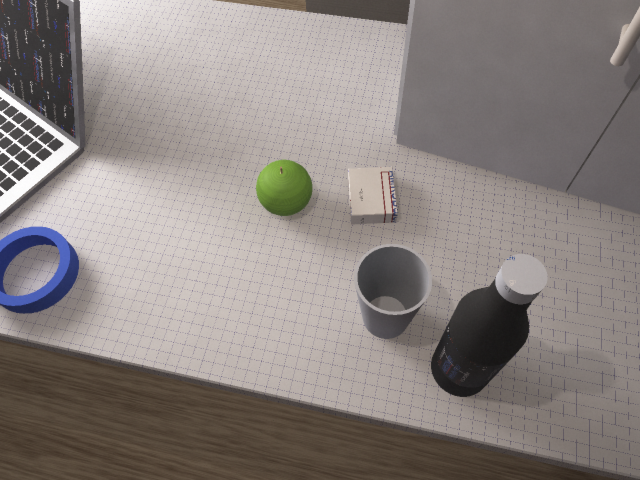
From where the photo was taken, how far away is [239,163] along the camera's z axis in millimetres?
706

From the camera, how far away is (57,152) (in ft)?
2.33

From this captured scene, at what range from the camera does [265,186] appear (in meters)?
0.62

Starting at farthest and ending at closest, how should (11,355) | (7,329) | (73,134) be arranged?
(11,355)
(73,134)
(7,329)

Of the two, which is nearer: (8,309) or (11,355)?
(8,309)

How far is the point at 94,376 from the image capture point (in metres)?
1.38

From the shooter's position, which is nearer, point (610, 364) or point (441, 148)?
point (610, 364)

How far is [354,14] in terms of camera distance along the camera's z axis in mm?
1911

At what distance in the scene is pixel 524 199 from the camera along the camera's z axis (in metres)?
0.67

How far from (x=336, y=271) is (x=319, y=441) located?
2.594ft

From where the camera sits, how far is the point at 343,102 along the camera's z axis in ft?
2.45

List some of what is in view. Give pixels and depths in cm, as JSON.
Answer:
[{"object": "cup", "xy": [391, 288], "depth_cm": 59.2}, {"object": "bottle", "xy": [488, 327], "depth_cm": 41.7}]

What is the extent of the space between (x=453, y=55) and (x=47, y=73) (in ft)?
1.60

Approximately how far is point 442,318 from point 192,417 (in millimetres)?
916

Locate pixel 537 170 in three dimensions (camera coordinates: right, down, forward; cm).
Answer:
(25.6, -8.2, 65.0)

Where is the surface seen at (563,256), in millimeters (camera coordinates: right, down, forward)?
(276, 19, 627)

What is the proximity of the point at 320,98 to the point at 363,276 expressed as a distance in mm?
312

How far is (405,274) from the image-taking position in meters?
0.56
